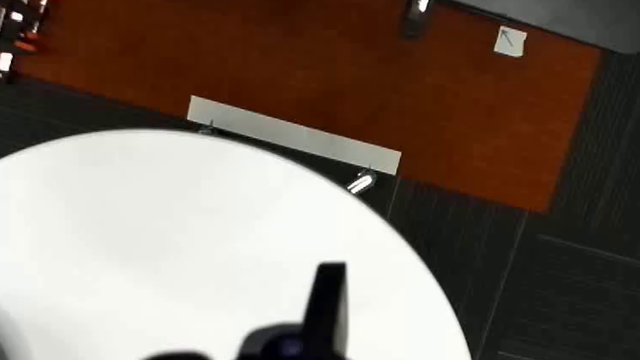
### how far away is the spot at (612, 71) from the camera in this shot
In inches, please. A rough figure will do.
I'd say 50 in.

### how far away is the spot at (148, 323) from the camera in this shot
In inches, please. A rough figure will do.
I'd say 23 in.

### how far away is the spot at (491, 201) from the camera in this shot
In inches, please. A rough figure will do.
I'd say 52 in.

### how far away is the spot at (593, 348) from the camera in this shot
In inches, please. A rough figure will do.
I'd say 54 in.

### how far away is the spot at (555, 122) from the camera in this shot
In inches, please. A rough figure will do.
I'd say 51 in.

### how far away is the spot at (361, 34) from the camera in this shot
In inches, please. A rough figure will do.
I'd say 50 in.

